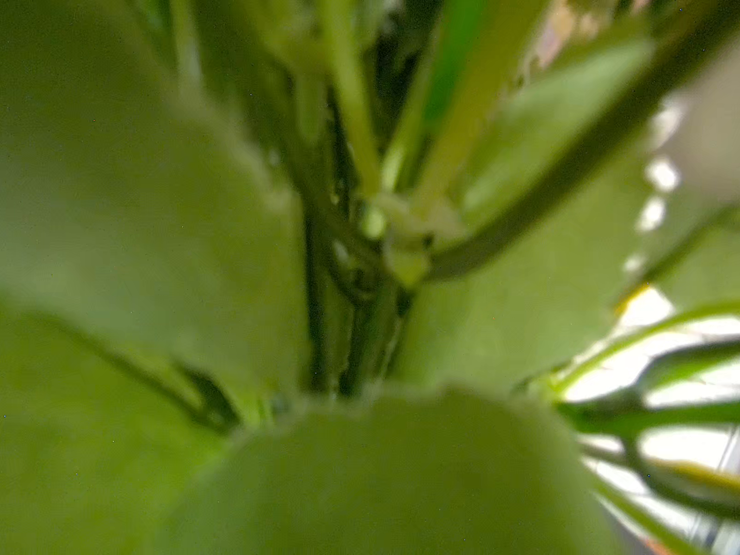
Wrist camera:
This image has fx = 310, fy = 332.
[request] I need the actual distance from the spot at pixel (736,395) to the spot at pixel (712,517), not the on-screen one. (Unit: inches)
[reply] Around 1.0 in, point to point.
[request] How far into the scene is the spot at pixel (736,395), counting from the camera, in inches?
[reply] Close to 2.6 in.
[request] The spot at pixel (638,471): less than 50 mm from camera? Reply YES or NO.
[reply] NO.
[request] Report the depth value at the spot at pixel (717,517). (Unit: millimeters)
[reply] Roughly 66 mm.
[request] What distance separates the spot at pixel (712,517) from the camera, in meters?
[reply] 0.066 m.
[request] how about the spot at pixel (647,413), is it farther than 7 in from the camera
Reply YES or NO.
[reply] NO.
